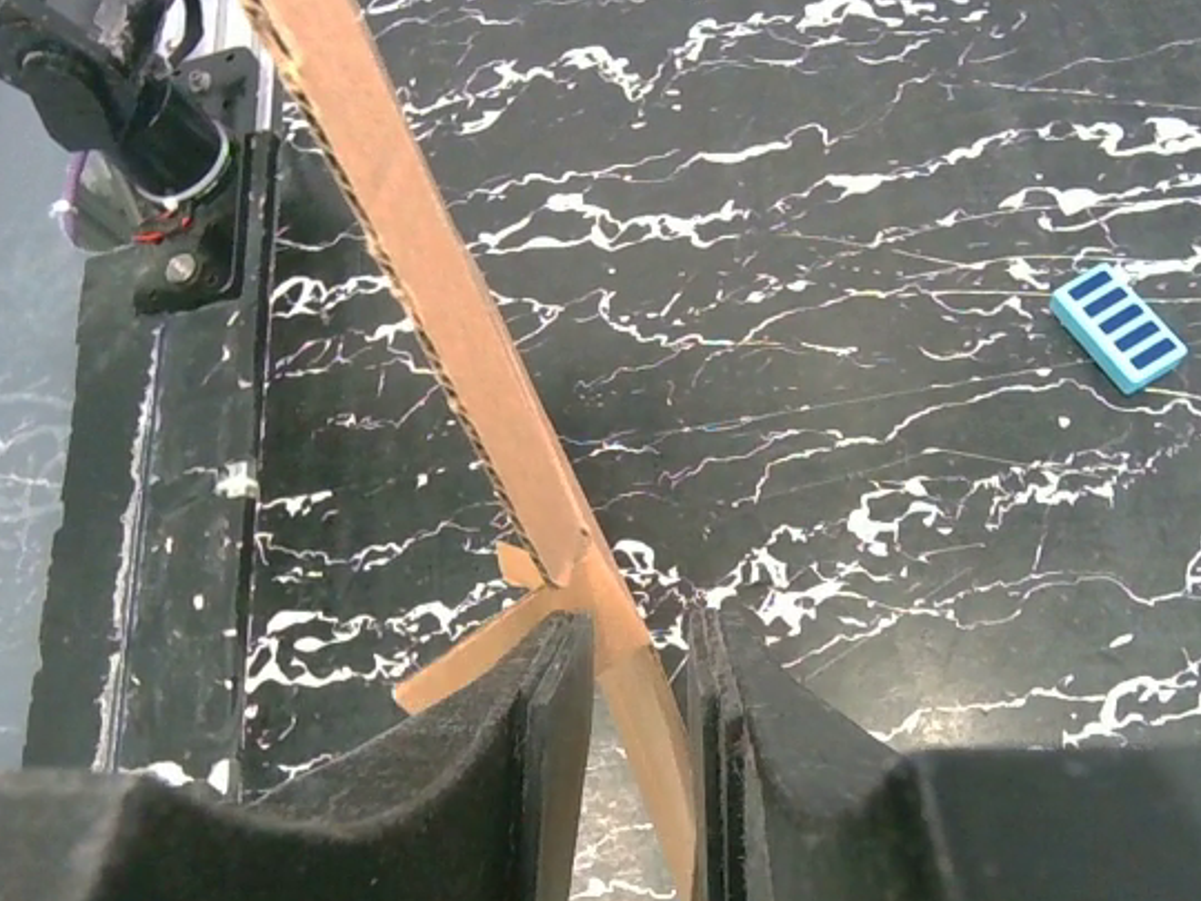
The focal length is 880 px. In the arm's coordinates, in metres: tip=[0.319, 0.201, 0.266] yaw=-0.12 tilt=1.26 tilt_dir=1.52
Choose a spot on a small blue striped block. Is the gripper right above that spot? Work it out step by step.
Small blue striped block: at (1133, 343)
Going straight down, the gripper lands at: (762, 775)
Offset right in the image: about 0.176 m
Offset up in the image: about 0.180 m
Image right, in the arm's axes = (cos(yaw), sin(yaw)) = (cos(-0.12), sin(-0.12)) = (0.993, -0.120)
Image up, in the arm's axes = (-sin(yaw), cos(yaw)) = (0.120, 0.993)
Move = offset right * image right + offset up * image up = 0.176 * (0.993, -0.120) + 0.180 * (0.120, 0.993) = (0.196, 0.158) m
New position = tip + move = (0.319, 0.201) + (0.196, 0.158) = (0.515, 0.359) m
Distance to move = sqrt(0.196^2 + 0.158^2) = 0.252 m
Lined up (within 0.02 m)? 0.252 >= 0.02, so no
